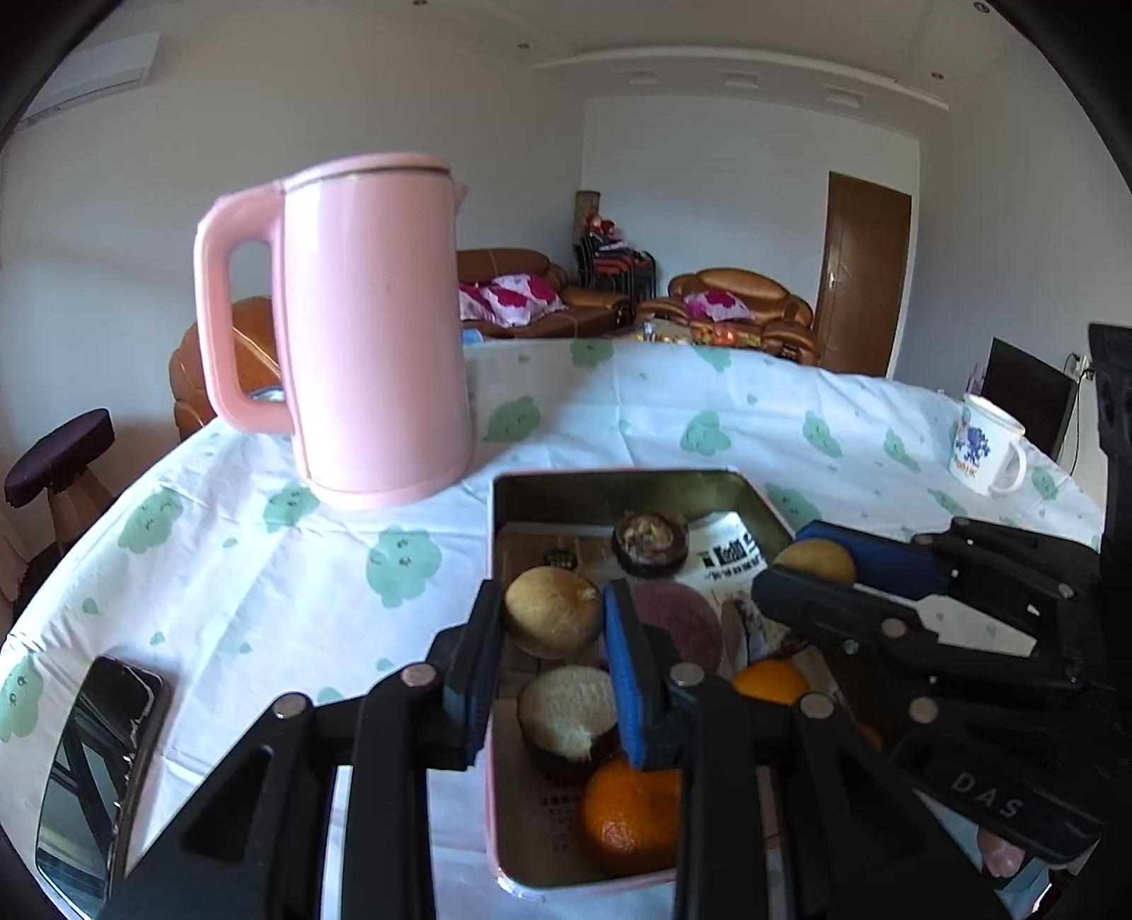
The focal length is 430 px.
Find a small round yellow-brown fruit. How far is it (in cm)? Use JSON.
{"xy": [552, 611], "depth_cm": 10.5}
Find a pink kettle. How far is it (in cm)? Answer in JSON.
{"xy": [359, 234], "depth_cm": 19.9}
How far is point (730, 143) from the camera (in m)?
2.967
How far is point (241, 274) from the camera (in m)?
1.599
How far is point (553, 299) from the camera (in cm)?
299.2
